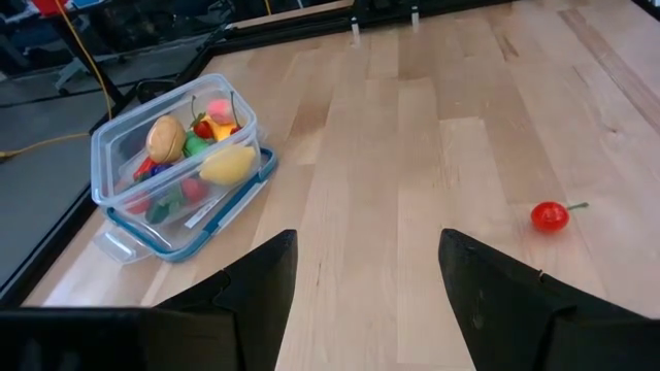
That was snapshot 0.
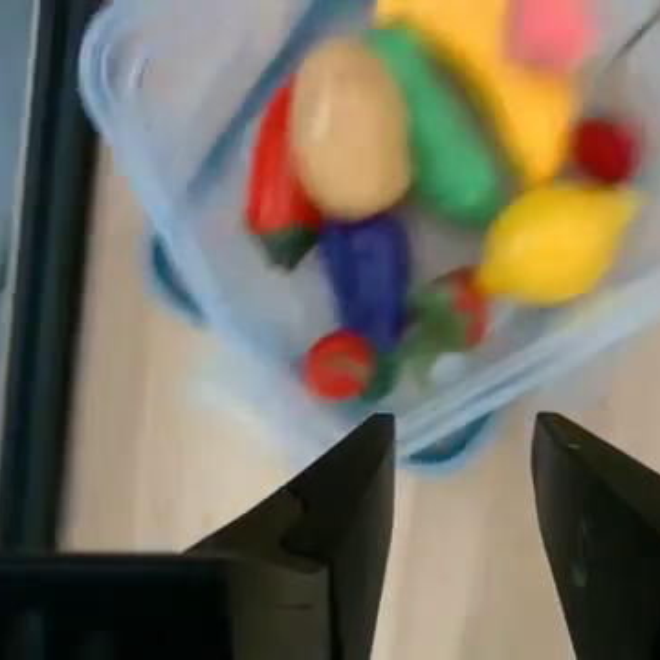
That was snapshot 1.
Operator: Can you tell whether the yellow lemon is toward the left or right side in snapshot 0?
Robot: left
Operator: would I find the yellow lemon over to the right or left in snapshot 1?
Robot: right
